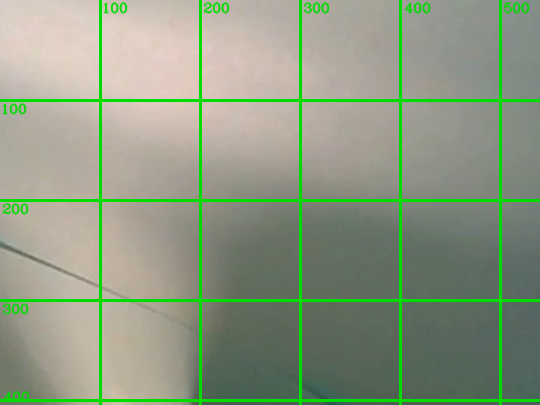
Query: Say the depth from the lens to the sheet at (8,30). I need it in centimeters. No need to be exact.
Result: 8
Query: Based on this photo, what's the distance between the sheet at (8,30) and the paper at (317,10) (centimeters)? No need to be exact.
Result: 4
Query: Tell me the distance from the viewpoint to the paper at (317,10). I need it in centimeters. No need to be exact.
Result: 6
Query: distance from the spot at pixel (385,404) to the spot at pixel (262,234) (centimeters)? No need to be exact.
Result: 2
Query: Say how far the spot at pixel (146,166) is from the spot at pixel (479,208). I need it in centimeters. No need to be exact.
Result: 3
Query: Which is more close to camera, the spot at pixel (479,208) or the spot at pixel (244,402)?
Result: spot at pixel (479,208)
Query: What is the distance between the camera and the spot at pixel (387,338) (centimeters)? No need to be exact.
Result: 7
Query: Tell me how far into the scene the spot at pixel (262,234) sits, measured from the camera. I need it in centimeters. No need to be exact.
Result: 8
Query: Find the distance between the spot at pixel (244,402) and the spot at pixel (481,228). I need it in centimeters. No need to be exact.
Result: 3
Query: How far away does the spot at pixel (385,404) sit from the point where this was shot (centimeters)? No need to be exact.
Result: 8
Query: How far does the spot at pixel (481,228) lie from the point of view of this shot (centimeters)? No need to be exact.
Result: 6
